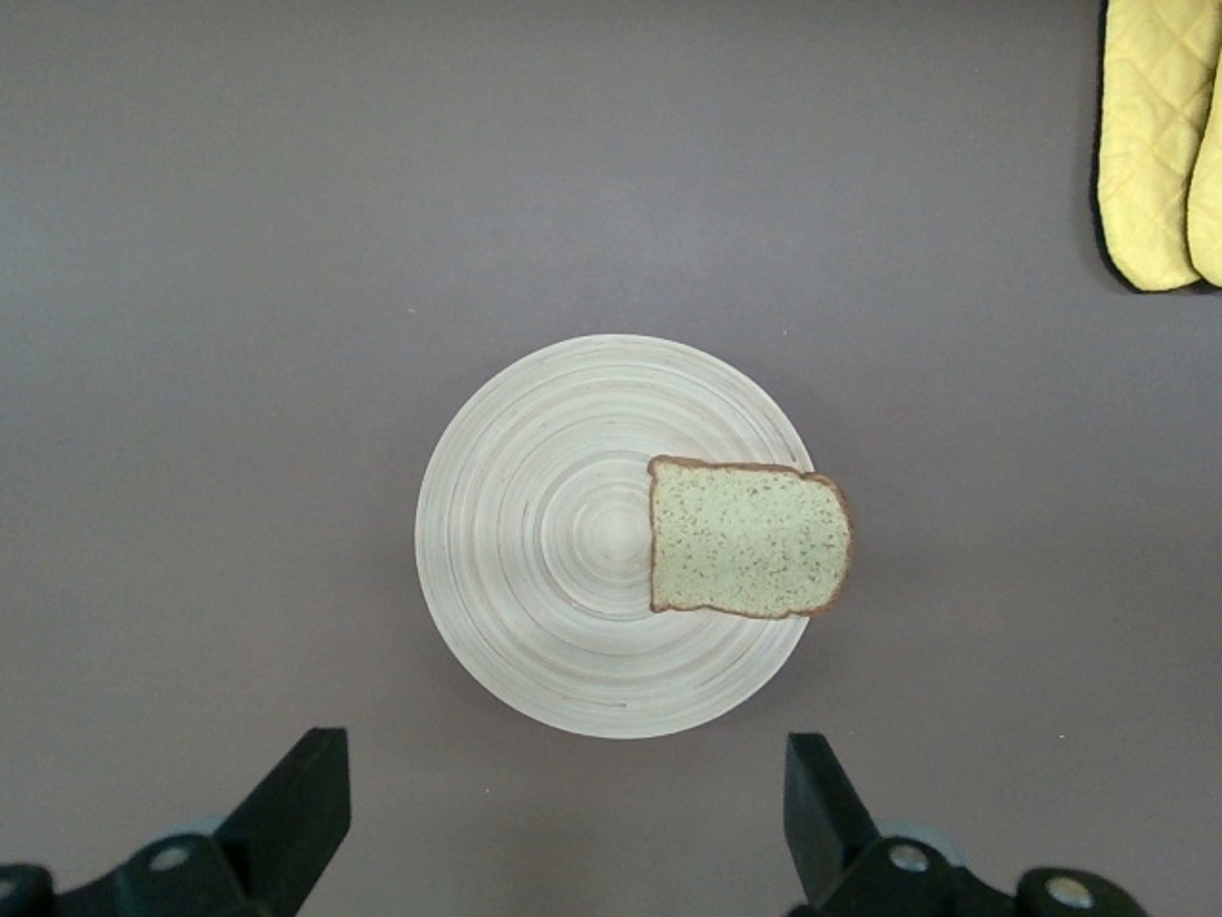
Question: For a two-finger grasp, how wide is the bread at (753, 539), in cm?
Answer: Something like 14 cm.

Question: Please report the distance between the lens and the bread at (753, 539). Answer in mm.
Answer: Estimated at 520 mm.

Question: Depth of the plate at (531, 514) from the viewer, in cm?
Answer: Roughly 56 cm from the viewpoint.

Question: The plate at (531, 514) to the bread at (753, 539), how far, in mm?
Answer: Just about 166 mm.

